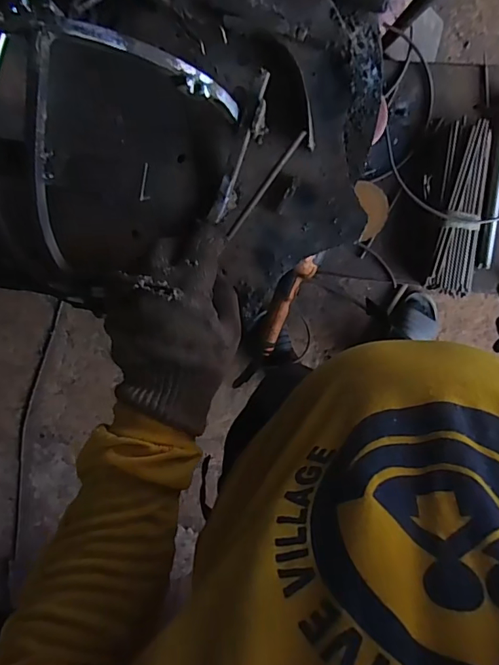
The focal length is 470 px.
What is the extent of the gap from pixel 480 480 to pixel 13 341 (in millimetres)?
1349

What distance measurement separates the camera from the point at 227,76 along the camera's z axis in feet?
1.35

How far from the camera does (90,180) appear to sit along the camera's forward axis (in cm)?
42.2

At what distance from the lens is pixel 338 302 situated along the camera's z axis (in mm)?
1244

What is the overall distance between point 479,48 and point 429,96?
63.4 cm

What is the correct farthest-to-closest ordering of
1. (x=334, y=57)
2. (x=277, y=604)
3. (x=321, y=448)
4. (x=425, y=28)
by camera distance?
(x=425, y=28)
(x=334, y=57)
(x=321, y=448)
(x=277, y=604)

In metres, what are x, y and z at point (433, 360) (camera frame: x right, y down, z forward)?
(0.120, 0.018, 0.306)

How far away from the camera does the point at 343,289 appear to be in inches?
48.72

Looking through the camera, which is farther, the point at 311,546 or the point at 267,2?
the point at 267,2

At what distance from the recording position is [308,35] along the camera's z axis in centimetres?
39.6

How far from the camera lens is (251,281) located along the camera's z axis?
41.7 centimetres

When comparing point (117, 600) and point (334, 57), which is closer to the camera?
point (117, 600)

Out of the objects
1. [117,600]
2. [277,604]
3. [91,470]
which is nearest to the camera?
[277,604]

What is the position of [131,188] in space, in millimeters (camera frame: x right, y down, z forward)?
(-107, -131, 426)

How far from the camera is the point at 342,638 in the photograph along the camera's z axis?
0.518 ft

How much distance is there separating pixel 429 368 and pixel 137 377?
0.657 ft

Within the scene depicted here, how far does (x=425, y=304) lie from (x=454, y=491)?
3.517ft

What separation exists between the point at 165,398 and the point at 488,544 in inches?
8.36

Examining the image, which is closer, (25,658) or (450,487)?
(450,487)

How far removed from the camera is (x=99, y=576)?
11.77 inches

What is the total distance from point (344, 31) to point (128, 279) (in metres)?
0.28

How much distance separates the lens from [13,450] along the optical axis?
54.50 inches

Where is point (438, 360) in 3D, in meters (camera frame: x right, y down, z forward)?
(0.124, 0.019, 0.307)
